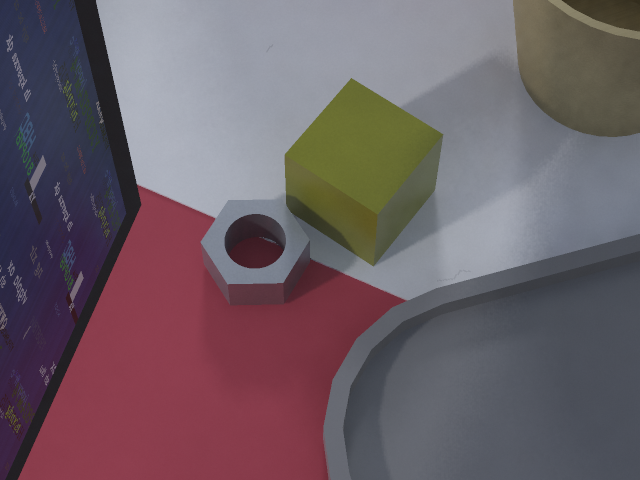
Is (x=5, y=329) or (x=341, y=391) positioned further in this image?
(x=341, y=391)

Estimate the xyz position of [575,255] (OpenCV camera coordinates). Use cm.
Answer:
(8.7, 0.5, 48.8)

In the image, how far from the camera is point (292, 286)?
0.491 metres

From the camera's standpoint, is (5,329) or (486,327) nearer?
(5,329)

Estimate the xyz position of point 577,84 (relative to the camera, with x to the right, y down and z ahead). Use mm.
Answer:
(88, -53, 490)

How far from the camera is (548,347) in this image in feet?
1.580

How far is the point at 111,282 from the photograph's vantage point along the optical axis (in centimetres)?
49.7

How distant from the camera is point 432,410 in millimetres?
471

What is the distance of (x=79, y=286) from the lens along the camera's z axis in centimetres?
36.2

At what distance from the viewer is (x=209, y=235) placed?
0.485 metres

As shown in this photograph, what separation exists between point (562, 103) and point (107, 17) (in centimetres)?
17.6

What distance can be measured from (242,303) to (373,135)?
0.073m

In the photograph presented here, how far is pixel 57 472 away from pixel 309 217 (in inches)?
4.82

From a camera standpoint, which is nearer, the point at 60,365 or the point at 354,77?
the point at 60,365

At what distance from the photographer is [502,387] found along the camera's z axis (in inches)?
18.69

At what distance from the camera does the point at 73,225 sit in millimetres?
344

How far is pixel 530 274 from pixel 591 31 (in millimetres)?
85
